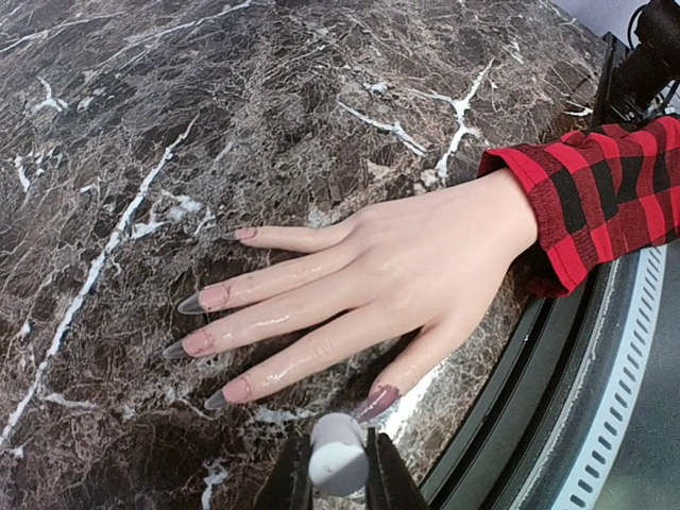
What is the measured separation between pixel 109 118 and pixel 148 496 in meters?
0.238

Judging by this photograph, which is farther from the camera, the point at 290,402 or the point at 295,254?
the point at 295,254

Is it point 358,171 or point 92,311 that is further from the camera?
point 358,171

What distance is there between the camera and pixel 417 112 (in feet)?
0.817

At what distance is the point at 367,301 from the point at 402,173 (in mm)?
100

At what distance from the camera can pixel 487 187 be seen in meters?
0.187

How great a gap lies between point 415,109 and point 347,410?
0.681 feet

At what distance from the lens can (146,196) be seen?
0.196 metres

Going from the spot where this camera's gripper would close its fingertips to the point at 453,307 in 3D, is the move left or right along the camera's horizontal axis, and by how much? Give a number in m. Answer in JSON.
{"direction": "right", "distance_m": 0.056}

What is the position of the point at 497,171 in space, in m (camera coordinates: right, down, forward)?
(0.097, -0.049, 0.193)

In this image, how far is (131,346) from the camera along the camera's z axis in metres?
0.164

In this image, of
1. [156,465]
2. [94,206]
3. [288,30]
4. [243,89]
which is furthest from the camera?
[288,30]

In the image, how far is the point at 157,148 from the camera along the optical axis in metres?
0.208

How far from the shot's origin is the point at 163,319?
0.566 feet

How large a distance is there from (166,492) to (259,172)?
0.604 ft

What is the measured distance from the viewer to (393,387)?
15.3 cm

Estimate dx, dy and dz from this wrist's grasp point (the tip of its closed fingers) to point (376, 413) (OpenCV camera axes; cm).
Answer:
(1.7, 1.5, 5.7)

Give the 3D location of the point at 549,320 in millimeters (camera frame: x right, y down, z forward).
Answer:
(139, 41, 202)

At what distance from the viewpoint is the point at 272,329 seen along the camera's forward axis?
152 millimetres

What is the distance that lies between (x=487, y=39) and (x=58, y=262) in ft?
1.375

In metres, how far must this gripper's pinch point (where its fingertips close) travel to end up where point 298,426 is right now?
0.078

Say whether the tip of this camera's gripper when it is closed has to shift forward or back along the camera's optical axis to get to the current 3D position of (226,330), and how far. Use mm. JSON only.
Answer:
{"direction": "forward", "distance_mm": 52}

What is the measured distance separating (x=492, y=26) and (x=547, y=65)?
7.6cm

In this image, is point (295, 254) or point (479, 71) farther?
point (479, 71)

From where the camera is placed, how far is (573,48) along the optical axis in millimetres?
353

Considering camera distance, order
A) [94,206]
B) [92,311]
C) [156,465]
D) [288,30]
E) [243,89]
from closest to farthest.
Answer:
1. [156,465]
2. [92,311]
3. [94,206]
4. [243,89]
5. [288,30]

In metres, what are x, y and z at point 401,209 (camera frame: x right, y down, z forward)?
(0.036, -0.024, 0.184)
